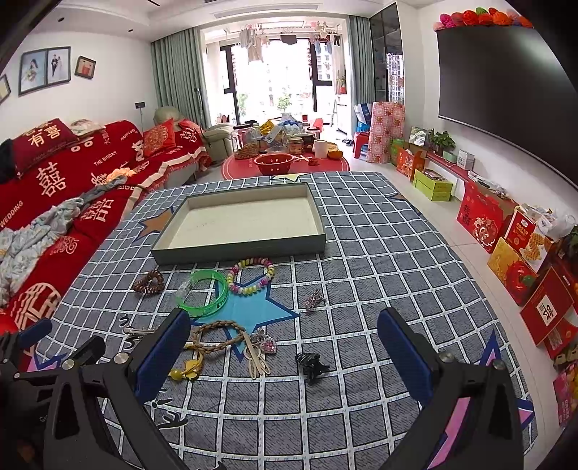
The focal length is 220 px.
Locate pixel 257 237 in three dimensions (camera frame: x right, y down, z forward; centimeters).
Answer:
(-4.4, -1.6, 38.5)

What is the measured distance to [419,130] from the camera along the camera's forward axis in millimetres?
2005

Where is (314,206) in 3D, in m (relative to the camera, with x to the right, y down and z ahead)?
(0.060, -0.075, 0.410)

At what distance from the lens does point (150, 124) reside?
2418 mm

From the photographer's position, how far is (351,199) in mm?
486

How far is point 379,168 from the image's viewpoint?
2260 mm

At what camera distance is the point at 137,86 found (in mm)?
1960

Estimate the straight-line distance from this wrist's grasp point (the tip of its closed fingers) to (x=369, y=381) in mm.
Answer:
139

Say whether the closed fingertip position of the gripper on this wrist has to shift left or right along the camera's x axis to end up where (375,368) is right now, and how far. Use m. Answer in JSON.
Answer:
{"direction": "right", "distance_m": 0.095}

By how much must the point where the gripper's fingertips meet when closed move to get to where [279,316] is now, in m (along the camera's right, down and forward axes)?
(-0.005, 0.046, 0.129)

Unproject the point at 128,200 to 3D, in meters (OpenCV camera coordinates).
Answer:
(-0.901, -0.271, 1.055)

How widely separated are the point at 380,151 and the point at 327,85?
9.016ft

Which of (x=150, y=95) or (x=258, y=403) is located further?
(x=150, y=95)

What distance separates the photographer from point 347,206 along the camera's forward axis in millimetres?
458

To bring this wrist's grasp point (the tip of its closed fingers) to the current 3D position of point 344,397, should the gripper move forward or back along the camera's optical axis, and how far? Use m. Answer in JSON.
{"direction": "forward", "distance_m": 0.042}

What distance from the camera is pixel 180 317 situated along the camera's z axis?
0.296 feet

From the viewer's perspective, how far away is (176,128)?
216.1cm

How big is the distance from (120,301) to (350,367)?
34.6cm

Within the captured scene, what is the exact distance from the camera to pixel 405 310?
0.243 m

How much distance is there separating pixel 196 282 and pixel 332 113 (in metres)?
4.909

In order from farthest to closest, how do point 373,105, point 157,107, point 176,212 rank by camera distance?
point 157,107, point 373,105, point 176,212

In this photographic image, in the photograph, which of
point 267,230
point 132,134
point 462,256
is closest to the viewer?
point 267,230

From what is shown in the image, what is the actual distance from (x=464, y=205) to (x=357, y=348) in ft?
5.531

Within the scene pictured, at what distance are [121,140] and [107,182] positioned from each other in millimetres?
829

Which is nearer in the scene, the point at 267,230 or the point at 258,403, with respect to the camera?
the point at 258,403

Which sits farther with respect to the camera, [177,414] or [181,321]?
[177,414]

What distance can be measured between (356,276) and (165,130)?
2.393 m
